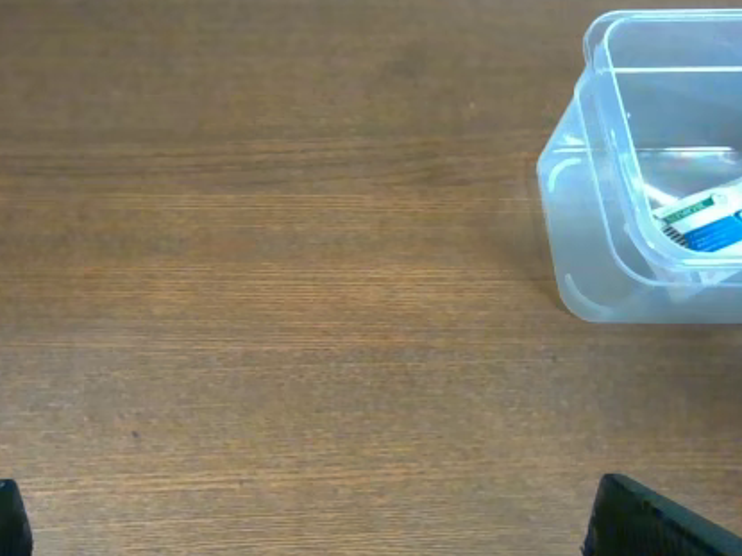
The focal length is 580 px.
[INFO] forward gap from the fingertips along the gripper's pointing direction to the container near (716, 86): 262 millimetres.
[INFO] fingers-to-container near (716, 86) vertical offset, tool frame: 41 millimetres up.
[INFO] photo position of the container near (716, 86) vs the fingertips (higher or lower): Higher.
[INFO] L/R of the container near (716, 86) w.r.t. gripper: Right.
